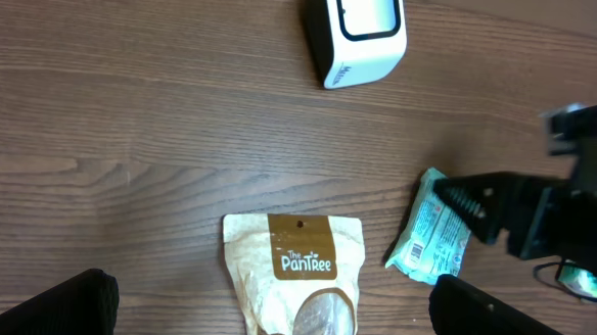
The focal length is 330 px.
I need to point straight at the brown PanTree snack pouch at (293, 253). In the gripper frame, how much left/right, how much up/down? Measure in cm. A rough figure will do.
You'd move 2 centimeters right and 14 centimeters down.
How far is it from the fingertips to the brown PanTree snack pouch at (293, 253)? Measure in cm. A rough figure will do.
23 centimeters, roughly.
